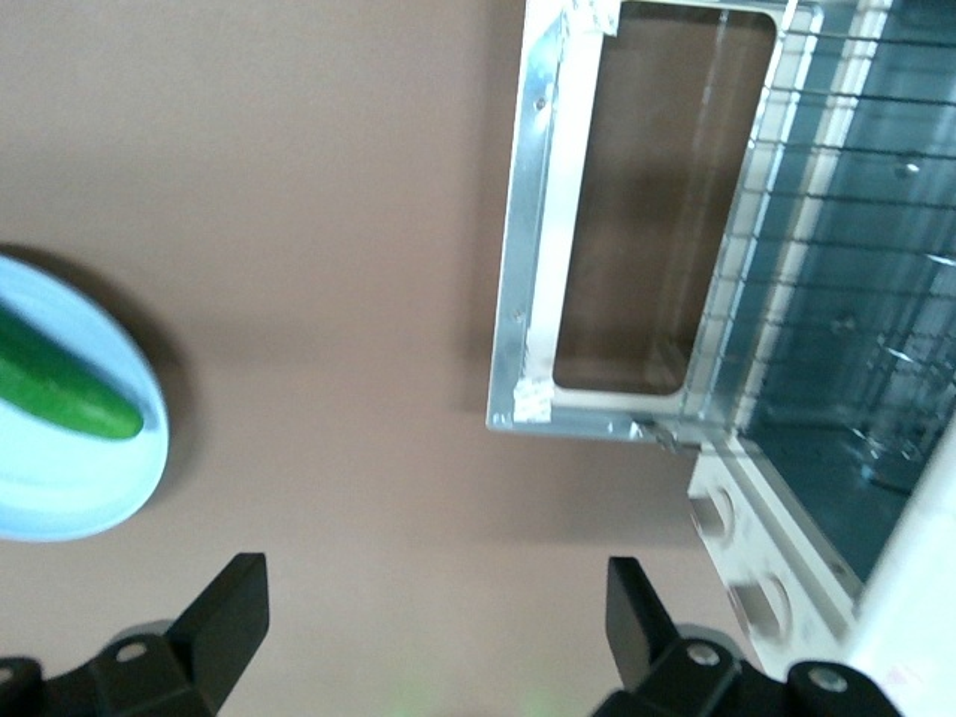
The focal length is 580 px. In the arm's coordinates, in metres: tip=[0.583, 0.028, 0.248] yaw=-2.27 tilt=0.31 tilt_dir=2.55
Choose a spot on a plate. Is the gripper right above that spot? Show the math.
Plate: pixel (70, 484)
Where the gripper would land: (456, 279)
Gap right in the picture ≈ -0.297 m
Gap up in the picture ≈ -0.148 m
Picture right, in the arm's axes = (cos(yaw), sin(yaw)) = (cos(-2.27), sin(-2.27)) = (-0.644, -0.765)
Picture up, in the arm's axes = (-sin(yaw), cos(yaw)) = (0.765, -0.644)
Move = gap right × picture right + gap up × picture up = -0.297 × (-0.644, -0.765) + (-0.148) × (0.765, -0.644) = (0.078, 0.323) m
Goal = tip + move = (0.583, 0.028) + (0.078, 0.323) = (0.661, 0.351) m
Length of the move = √(0.078² + 0.323²) = 0.332 m
Lined up (within 0.02 m)? 0.332 ≥ 0.02, so no
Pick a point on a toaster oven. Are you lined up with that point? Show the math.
Toaster oven: pixel (728, 284)
Where the gripper would land: (456, 279)
Gap right in the picture ≈ 0.167 m
Gap up in the picture ≈ 0.002 m
Picture right, in the arm's axes = (cos(yaw), sin(yaw)) = (cos(-2.27), sin(-2.27)) = (-0.644, -0.765)
Picture up, in the arm's axes = (-sin(yaw), cos(yaw)) = (0.765, -0.644)
Move = gap right × picture right + gap up × picture up = 0.167 × (-0.644, -0.765) + 0.002 × (0.765, -0.644) = (-0.106, -0.129) m
Goal = tip + move = (0.583, 0.028) + (-0.106, -0.129) = (0.477, -0.101) m
Length of the move = √((-0.106)² + (-0.129)²) = 0.167 m
Lined up (within 0.02 m)? 0.167 ≥ 0.02, so no
